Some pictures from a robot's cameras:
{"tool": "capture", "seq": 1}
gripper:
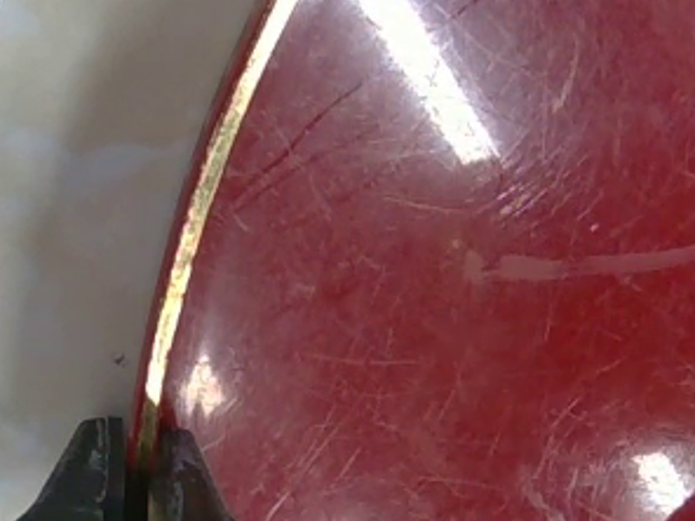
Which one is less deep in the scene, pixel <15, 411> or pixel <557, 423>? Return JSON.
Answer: {"answer": "pixel <15, 411>"}
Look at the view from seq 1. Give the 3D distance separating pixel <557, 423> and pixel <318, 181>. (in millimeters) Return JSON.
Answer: {"answer_mm": 63}
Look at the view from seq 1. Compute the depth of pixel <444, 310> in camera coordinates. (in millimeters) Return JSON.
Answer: {"answer_mm": 159}
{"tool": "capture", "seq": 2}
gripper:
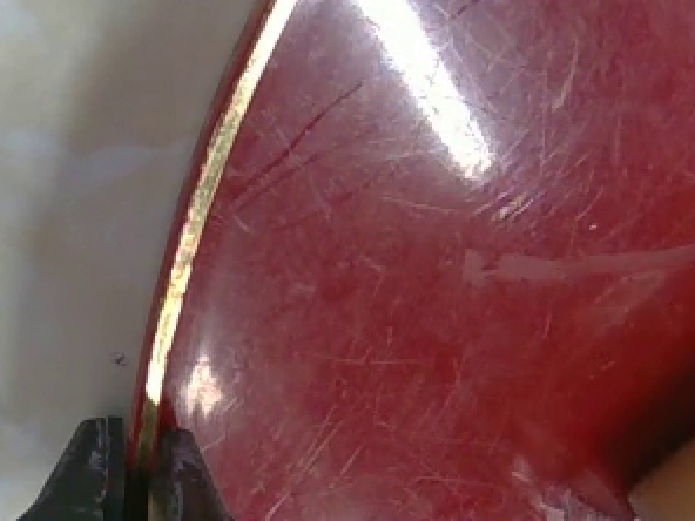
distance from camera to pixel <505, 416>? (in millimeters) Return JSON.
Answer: {"answer_mm": 171}
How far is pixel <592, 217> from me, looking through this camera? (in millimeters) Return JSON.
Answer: {"answer_mm": 165}
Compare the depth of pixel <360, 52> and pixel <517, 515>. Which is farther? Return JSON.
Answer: {"answer": "pixel <517, 515>"}
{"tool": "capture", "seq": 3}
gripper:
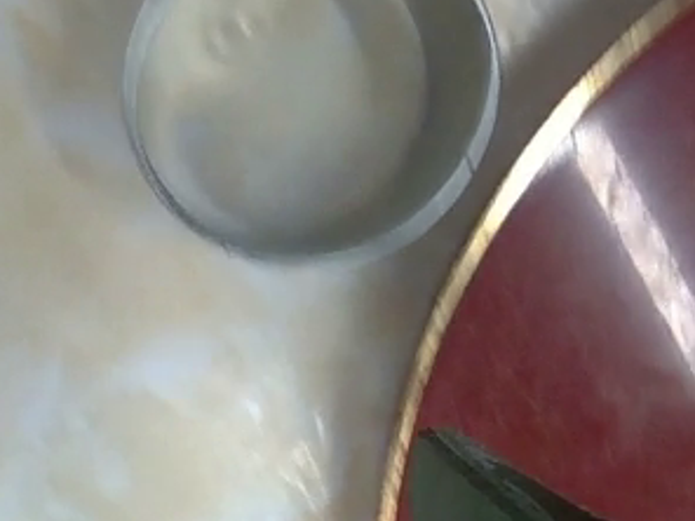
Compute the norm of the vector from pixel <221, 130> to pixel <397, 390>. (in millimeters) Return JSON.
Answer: {"answer_mm": 75}
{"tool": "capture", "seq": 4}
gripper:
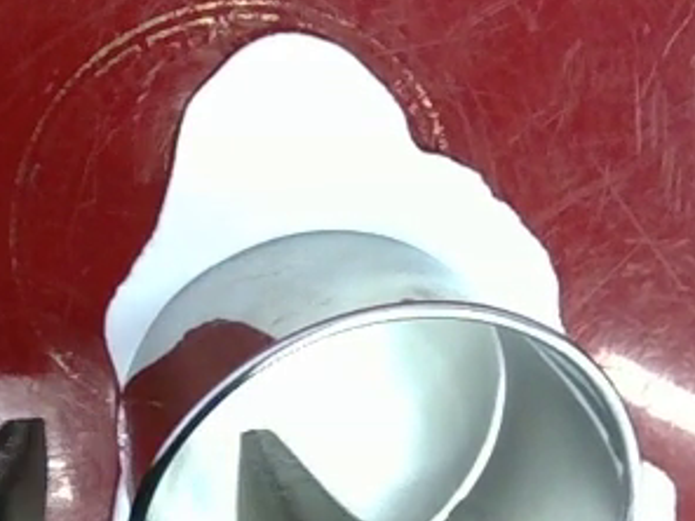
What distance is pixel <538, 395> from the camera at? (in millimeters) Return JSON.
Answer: {"answer_mm": 162}
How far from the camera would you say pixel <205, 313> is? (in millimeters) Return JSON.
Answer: {"answer_mm": 152}
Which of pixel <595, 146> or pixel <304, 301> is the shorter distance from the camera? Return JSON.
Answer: {"answer": "pixel <304, 301>"}
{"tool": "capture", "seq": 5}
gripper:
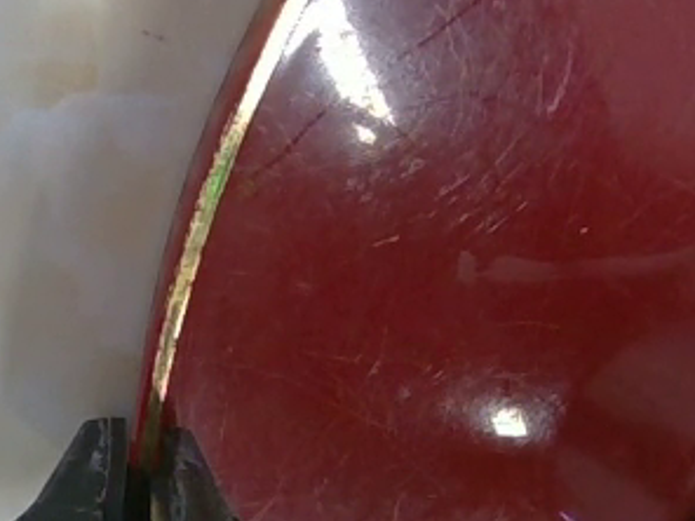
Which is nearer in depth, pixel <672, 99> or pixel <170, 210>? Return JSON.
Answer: {"answer": "pixel <170, 210>"}
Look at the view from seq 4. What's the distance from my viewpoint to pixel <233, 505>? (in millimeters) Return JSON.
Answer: {"answer_mm": 161}
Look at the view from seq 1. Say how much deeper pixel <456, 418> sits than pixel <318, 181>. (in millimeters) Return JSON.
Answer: {"answer_mm": 24}
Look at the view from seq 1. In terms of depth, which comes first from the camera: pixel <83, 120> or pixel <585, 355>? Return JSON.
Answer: {"answer": "pixel <83, 120>"}
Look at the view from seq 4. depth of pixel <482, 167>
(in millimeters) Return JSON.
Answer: {"answer_mm": 172}
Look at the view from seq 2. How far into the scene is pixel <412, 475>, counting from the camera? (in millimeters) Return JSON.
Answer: {"answer_mm": 166}
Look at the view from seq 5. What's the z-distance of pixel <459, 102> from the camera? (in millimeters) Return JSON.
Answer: {"answer_mm": 148}
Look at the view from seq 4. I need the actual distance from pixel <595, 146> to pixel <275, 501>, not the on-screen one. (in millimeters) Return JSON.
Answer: {"answer_mm": 93}
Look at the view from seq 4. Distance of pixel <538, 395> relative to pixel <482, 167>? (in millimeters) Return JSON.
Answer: {"answer_mm": 37}
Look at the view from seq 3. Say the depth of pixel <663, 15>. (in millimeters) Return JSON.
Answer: {"answer_mm": 230}
